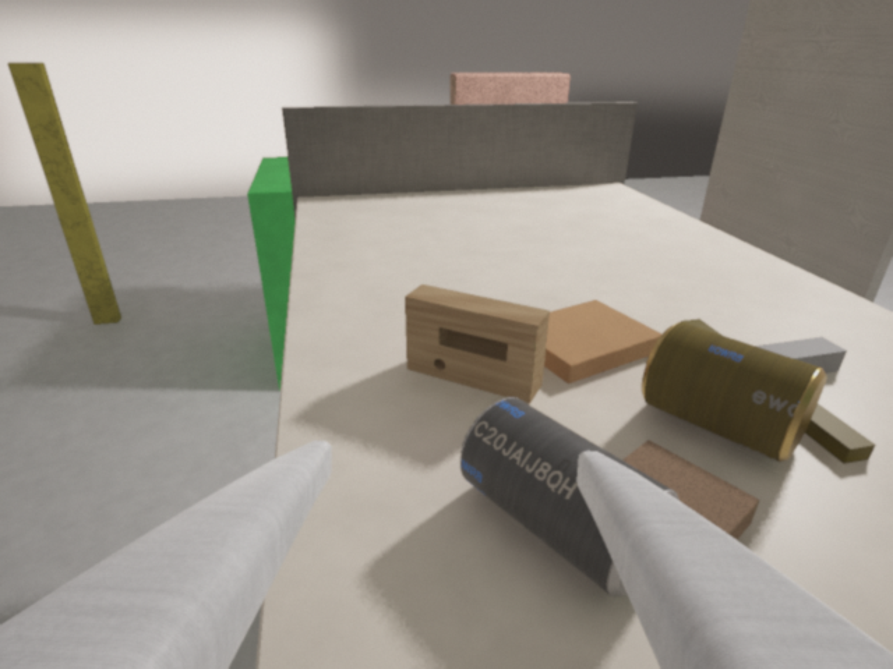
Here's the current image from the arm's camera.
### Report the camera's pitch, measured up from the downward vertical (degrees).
62

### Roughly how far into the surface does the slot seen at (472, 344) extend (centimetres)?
3

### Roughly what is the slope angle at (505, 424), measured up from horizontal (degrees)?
20

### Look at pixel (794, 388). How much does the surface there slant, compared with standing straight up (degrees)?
56

